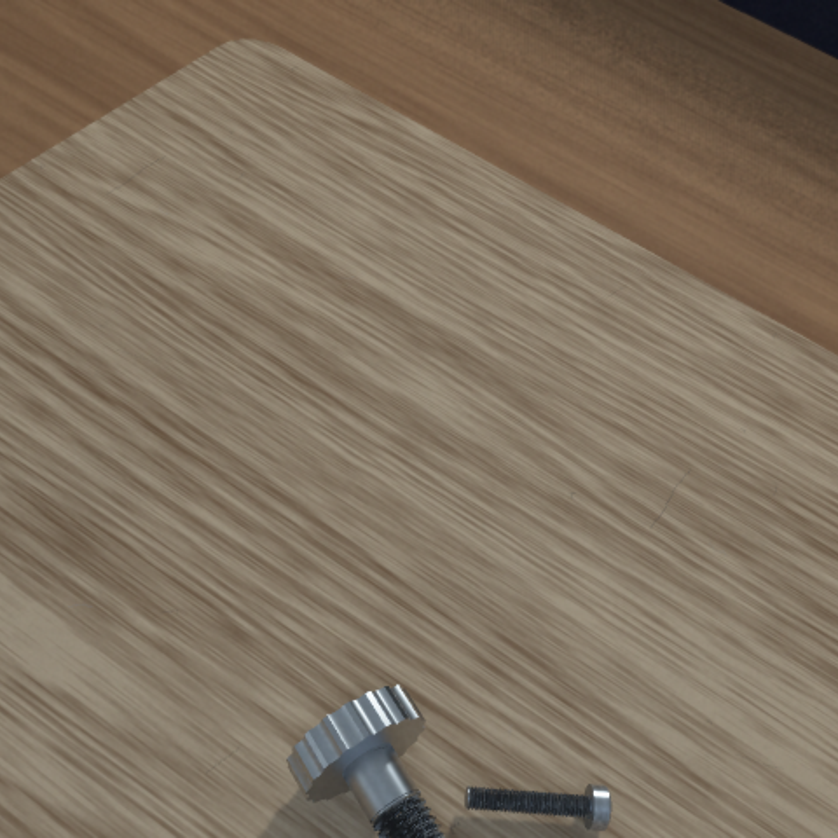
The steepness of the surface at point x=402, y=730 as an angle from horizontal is 89 deg.
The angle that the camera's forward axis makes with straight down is 39 deg.
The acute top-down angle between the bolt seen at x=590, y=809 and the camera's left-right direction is 2 deg.
